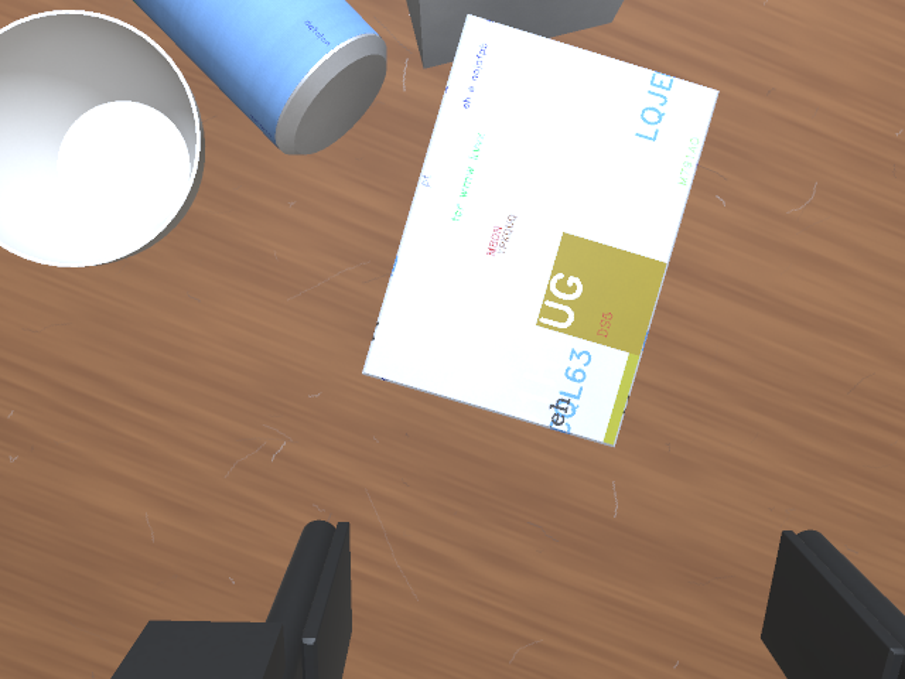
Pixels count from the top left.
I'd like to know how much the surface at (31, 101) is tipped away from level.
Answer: 60°
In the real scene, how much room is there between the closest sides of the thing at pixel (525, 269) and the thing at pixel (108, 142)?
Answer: 75mm
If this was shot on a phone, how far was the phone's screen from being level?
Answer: 1°
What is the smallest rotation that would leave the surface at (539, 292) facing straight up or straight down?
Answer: 0°
